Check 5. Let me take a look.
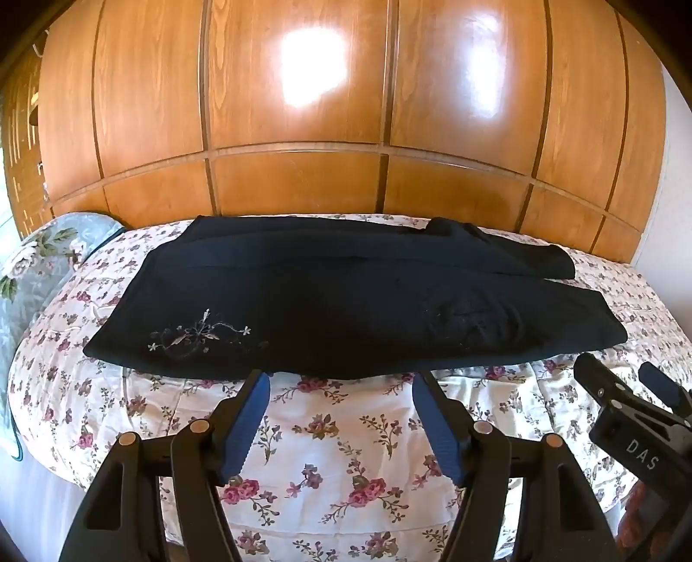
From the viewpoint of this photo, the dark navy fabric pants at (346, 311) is 30.8 cm away.
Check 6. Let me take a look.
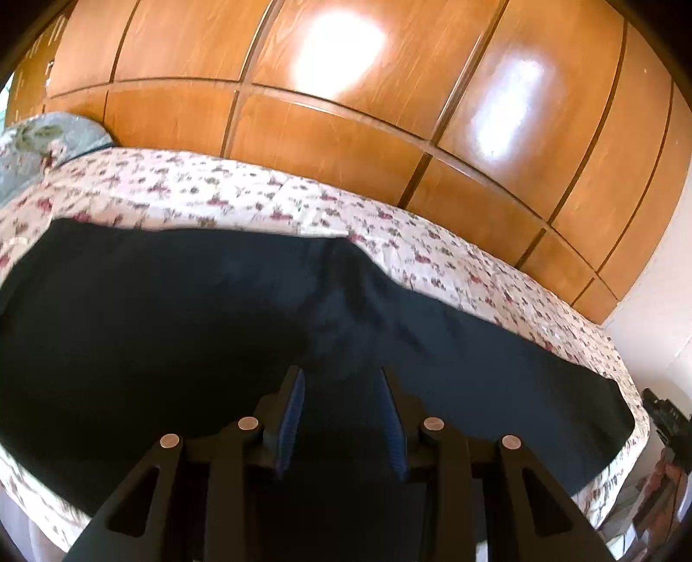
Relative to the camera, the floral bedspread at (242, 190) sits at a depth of 34.5 cm.
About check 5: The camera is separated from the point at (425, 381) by 10.0 cm.
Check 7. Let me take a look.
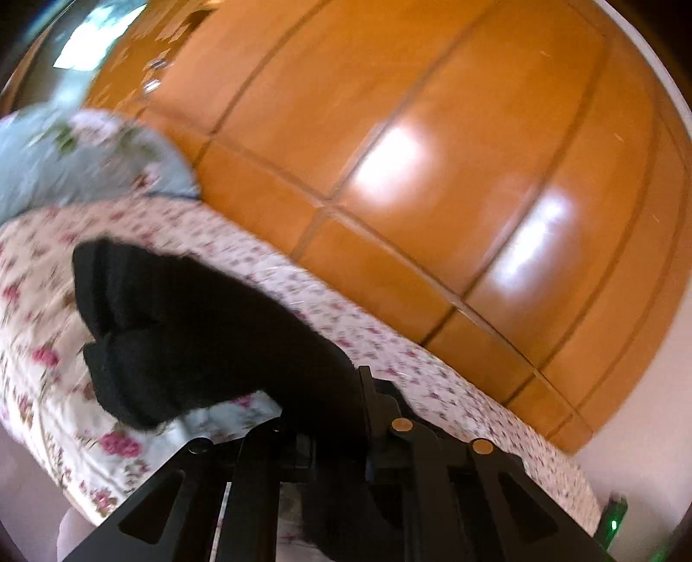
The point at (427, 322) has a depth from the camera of 65.7 cm.
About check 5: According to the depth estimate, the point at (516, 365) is 25.2 cm from the camera.
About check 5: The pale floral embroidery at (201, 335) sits 27.8 cm from the camera.
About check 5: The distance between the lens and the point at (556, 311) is 30.8 cm.
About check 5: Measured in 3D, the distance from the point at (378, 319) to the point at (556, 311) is 28.8 cm.
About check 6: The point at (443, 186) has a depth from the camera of 50.2 cm.
